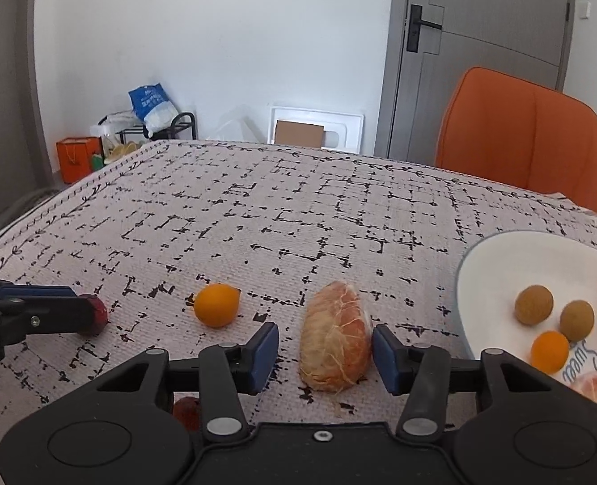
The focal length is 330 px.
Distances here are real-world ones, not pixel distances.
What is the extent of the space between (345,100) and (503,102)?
1.055 meters

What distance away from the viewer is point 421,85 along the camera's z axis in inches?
52.48

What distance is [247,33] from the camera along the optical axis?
1.426m

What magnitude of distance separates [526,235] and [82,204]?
408 millimetres

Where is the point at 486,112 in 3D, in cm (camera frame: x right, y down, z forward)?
(35.2, -25.1, 52.8)

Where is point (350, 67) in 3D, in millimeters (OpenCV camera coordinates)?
(232, -822, 1398)

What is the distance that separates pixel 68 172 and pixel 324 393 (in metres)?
2.653

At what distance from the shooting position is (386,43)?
1286 millimetres

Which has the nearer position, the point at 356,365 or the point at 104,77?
the point at 356,365

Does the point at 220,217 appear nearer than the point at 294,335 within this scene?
No

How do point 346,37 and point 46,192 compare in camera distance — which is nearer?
point 346,37

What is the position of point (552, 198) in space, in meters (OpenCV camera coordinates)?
(0.340, -0.062, 0.352)

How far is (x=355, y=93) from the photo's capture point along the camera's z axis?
1.461m

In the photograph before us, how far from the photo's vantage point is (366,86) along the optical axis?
142.7cm

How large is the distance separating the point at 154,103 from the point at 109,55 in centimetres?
61.1

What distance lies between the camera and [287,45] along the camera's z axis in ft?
4.654

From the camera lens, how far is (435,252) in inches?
9.27

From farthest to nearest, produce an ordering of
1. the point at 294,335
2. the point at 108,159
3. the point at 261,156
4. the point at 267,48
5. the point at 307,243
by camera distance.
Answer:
the point at 108,159 → the point at 267,48 → the point at 261,156 → the point at 307,243 → the point at 294,335

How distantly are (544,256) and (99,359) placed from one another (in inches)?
11.53

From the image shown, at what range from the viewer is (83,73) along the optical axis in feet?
5.685

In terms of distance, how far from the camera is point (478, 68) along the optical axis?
53.7cm

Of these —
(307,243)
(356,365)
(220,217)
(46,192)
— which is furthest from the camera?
(46,192)

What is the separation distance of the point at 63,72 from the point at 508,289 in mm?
2782
